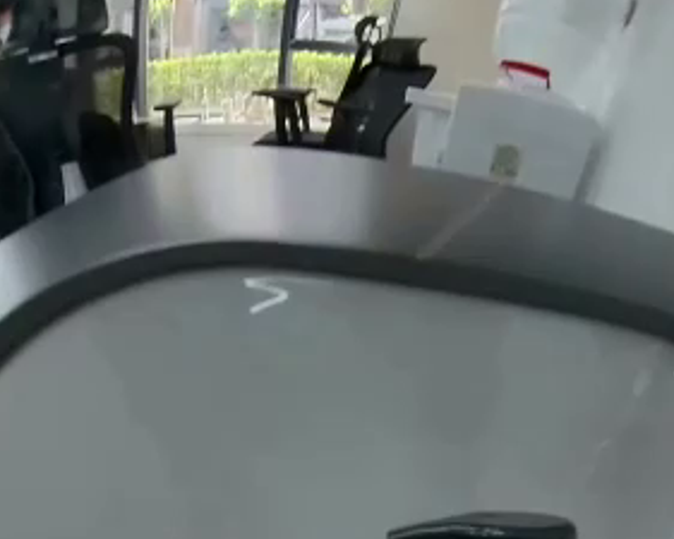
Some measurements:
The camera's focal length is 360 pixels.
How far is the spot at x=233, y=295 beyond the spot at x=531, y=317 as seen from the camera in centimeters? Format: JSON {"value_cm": 2.4}
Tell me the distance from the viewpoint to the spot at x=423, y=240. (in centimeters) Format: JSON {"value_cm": 16.6}
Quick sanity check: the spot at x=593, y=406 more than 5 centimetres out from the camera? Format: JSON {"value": true}
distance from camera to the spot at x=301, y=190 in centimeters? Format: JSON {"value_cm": 22.9}
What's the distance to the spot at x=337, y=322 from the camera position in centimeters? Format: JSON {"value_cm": 14.8}
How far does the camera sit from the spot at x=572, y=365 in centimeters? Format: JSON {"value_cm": 12.1}
